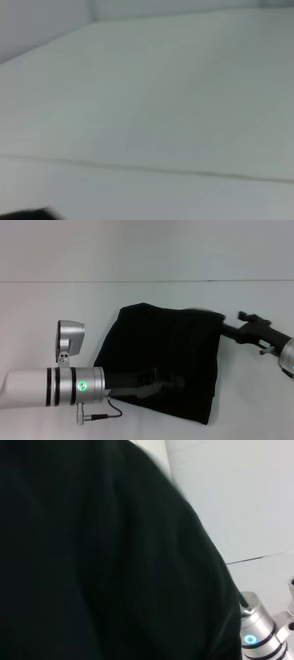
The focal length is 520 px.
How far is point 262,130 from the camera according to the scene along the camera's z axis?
48.4 centimetres

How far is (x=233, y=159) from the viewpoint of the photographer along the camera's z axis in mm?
444

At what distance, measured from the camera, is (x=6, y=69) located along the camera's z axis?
0.974 m

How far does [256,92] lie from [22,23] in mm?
616

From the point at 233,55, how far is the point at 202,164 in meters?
0.329

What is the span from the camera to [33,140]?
0.595m

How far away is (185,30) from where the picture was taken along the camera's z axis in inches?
38.00

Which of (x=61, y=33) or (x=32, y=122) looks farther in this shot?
(x=61, y=33)

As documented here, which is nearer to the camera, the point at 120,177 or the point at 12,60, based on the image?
the point at 120,177

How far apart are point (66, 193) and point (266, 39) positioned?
0.447m

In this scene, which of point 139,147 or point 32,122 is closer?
point 139,147

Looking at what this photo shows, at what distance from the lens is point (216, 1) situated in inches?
39.50

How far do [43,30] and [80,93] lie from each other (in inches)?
15.90

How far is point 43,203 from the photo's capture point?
44.8cm

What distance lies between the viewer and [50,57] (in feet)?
3.250

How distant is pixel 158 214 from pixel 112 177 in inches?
3.35

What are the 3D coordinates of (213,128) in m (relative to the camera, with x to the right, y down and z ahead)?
(0.066, 0.018, 0.515)

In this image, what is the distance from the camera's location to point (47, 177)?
1.624 ft

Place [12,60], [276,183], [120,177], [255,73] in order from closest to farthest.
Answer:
[276,183]
[120,177]
[255,73]
[12,60]

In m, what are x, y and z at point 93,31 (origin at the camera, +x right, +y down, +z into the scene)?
(-0.117, -0.171, 1.127)

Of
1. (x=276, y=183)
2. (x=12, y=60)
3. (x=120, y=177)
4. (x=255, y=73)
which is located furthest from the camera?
(x=12, y=60)

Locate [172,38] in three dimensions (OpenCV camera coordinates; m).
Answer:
(0.045, -0.128, 0.922)

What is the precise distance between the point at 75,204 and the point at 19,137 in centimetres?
20.8
